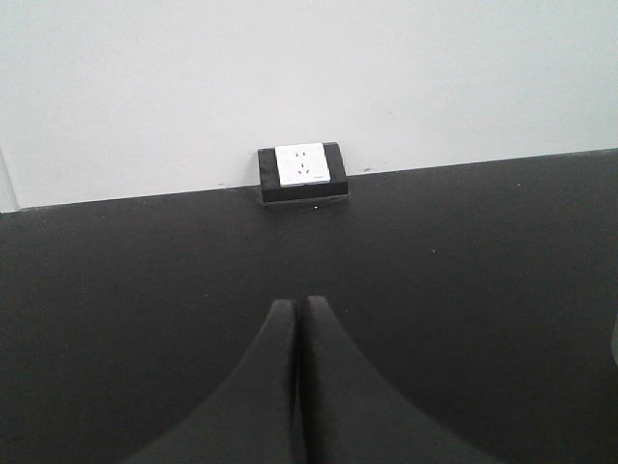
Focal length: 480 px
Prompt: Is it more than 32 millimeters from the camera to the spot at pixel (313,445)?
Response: yep

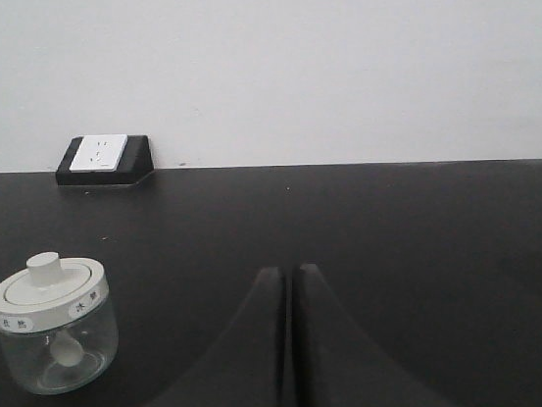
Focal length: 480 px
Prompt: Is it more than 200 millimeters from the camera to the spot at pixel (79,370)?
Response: yep

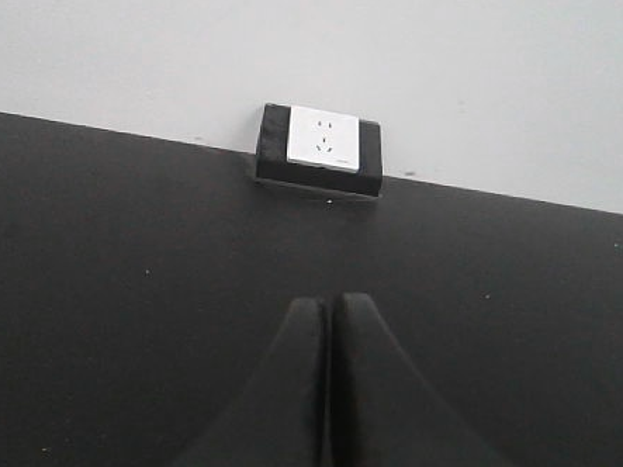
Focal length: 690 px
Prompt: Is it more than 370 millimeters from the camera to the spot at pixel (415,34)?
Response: yep

